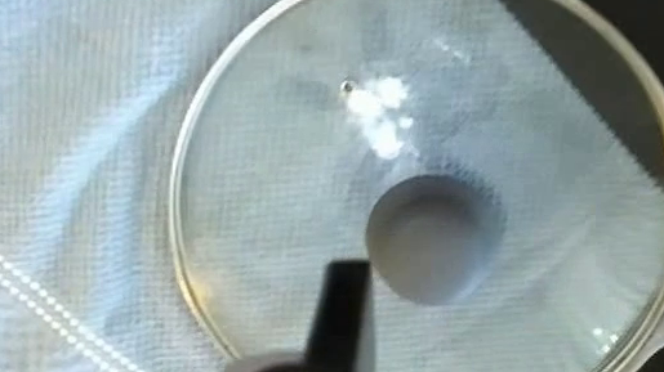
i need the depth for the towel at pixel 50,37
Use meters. 0.484
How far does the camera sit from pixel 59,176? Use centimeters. 50.2
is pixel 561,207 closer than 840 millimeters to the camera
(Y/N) Y
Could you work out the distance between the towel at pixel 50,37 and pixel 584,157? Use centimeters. 27.0
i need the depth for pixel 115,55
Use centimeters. 48.3
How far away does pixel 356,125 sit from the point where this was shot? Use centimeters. 48.1
